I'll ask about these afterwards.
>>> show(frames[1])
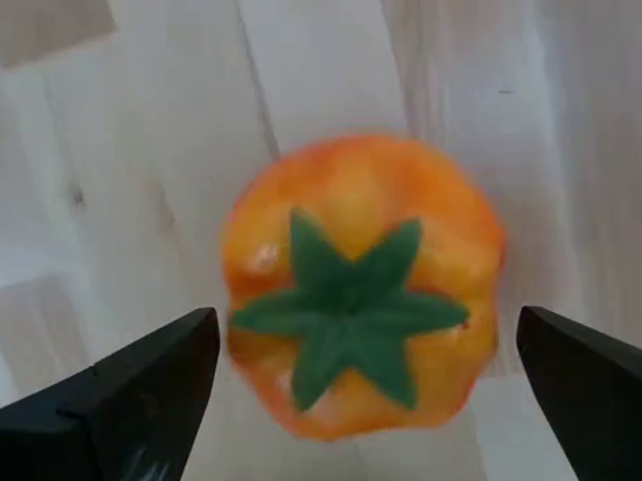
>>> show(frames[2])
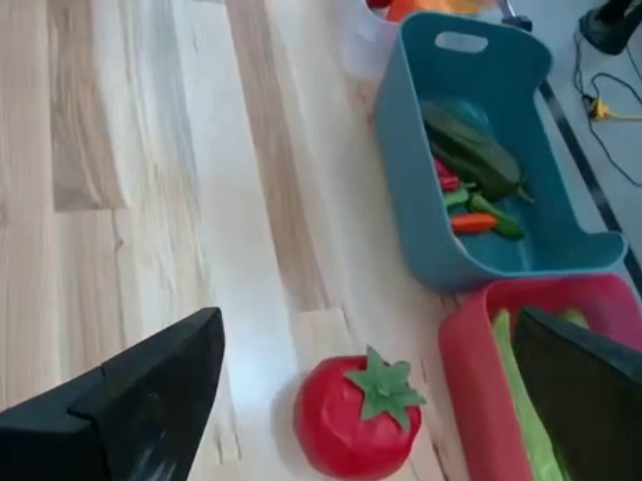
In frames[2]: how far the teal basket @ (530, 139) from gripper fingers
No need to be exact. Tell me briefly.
About 13 inches from the teal basket @ (530, 139).
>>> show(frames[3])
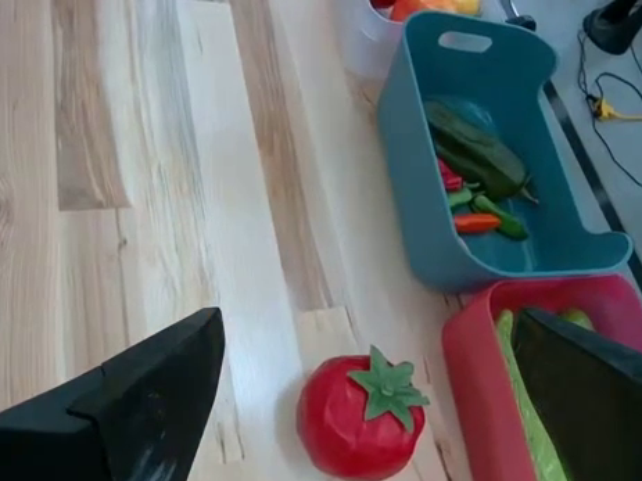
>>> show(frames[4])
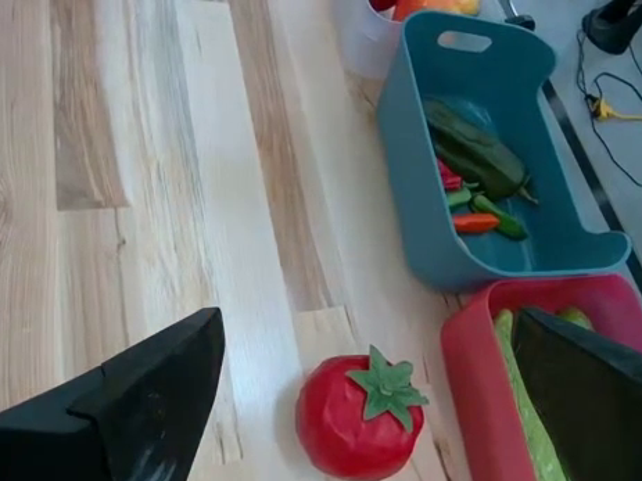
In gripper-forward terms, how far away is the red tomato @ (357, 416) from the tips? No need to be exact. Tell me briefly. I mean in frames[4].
3 inches ahead.
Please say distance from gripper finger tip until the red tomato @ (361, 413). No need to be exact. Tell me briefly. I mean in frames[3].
roughly 5 inches
